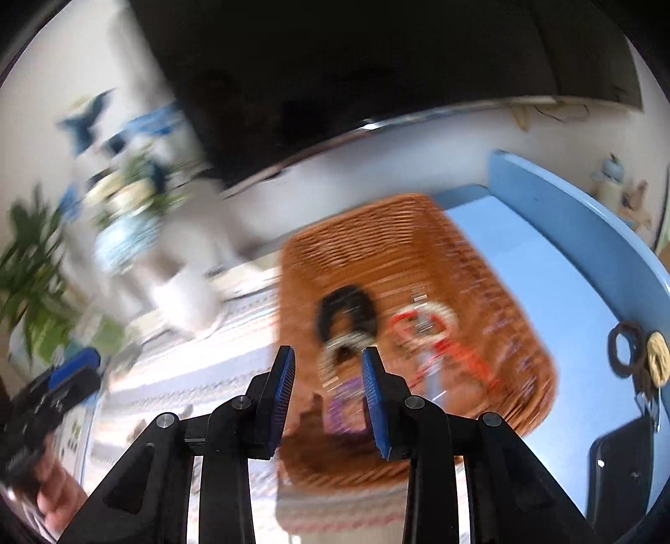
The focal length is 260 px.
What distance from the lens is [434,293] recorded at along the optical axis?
0.25 metres

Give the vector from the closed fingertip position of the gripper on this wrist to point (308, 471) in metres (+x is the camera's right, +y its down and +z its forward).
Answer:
(-0.015, 0.081, 0.003)

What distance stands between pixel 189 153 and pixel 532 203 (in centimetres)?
47.4

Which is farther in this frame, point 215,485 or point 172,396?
point 172,396

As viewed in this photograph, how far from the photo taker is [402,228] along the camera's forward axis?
31.8 centimetres

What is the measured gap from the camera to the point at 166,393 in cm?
31.5

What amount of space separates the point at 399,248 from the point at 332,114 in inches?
7.20

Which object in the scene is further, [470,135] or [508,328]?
[470,135]

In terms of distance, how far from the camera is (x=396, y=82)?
0.20 metres

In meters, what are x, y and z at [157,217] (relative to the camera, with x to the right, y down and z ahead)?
(-0.211, -0.083, 0.256)

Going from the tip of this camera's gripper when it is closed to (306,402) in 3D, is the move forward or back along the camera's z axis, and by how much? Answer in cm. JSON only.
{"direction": "forward", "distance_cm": 5.8}

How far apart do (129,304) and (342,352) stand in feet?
1.80

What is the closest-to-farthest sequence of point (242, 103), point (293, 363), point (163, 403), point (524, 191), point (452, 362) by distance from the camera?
point (293, 363), point (452, 362), point (242, 103), point (524, 191), point (163, 403)

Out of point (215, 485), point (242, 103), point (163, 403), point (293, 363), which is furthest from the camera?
point (163, 403)

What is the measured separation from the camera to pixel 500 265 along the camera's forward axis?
0.25 m

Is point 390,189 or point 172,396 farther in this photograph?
point 390,189

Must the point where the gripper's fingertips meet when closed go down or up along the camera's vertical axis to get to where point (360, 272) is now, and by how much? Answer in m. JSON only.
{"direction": "up", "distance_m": 0.053}

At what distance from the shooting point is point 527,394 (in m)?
0.12

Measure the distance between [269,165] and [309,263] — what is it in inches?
5.28

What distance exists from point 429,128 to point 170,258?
1.398 feet

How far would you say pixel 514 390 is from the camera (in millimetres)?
132

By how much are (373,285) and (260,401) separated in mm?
231

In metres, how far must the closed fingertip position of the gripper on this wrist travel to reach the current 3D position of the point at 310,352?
0.11

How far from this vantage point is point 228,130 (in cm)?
21.6

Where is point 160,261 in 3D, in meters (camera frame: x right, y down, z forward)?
(-0.231, -0.033, 0.296)

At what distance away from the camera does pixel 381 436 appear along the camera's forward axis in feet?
0.23

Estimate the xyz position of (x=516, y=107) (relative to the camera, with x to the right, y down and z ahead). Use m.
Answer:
(0.325, -0.311, 0.278)
